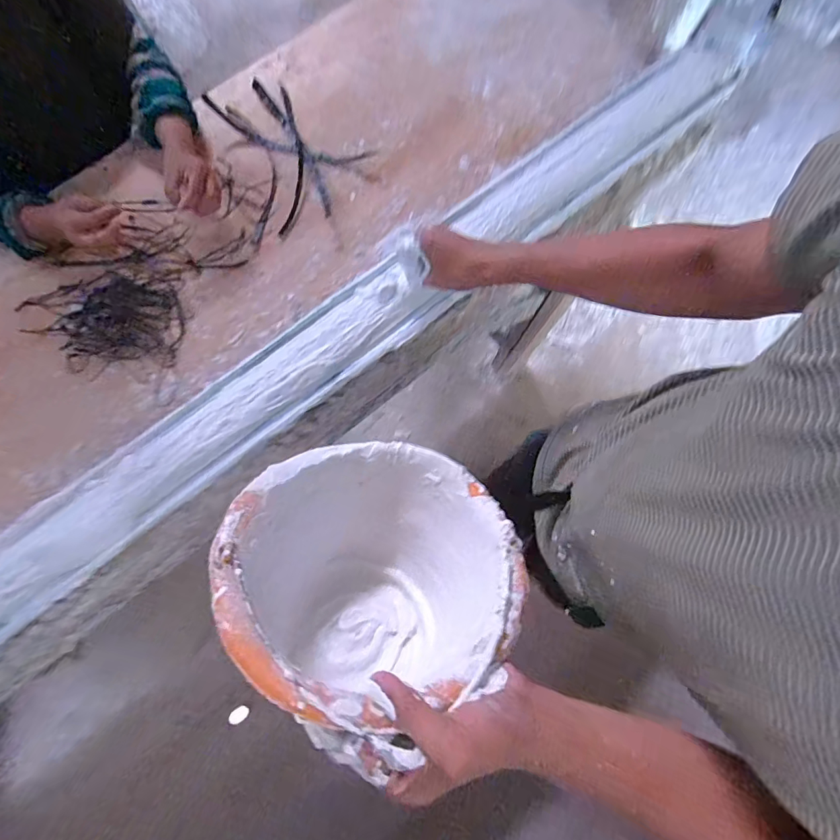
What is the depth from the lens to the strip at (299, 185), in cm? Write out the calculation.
Edge pixels: (284, 86), (283, 239)
Actual span across the line of sight ≈ 25.3 cm
Span in the image = √((284 − 283)² + (239 − 86)²) = 153 px
Focal length ≈ 460 px
Distance from the camera = focal length × actual span / span in the image = 460 × 25.3 / 153 = 76.1 cm
